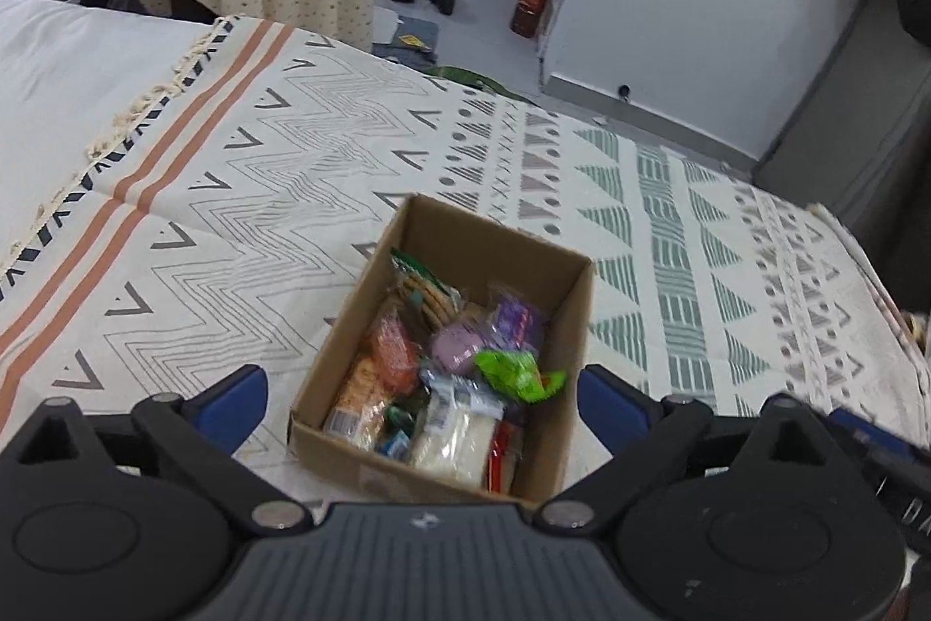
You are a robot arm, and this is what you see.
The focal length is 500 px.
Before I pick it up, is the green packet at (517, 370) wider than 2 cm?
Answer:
yes
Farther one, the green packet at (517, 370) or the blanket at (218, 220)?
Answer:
the blanket
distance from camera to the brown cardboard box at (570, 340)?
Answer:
33.7 cm
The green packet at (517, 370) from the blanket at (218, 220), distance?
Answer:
31.6 cm
